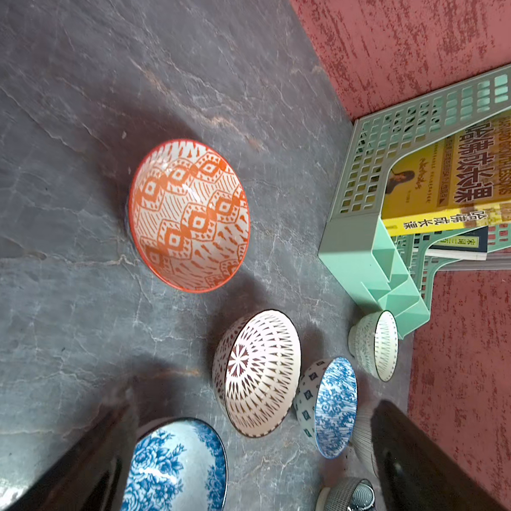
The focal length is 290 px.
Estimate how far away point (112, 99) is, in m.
0.245
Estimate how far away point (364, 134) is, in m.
0.563
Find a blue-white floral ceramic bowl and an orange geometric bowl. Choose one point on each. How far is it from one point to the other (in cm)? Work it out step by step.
Blue-white floral ceramic bowl: at (177, 477), depth ≈ 25.2 cm
Orange geometric bowl: at (188, 211), depth ≈ 28.2 cm
Gap across the image ≈ 22.3 cm
Depth gap = 28.2 - 25.2 = 3.0 cm
Straight-line distance = √(gap across the image² + depth gap²) = √(22.3² + 3.0²) = 22.5 cm
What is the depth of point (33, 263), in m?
0.200
